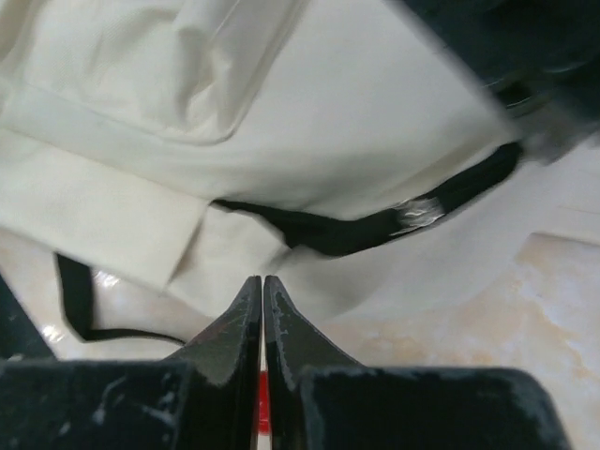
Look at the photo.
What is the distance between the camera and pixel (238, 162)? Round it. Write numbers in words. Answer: twenty-four centimetres
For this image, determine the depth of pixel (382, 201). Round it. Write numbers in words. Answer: twenty-six centimetres
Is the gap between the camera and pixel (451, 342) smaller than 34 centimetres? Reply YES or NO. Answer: YES
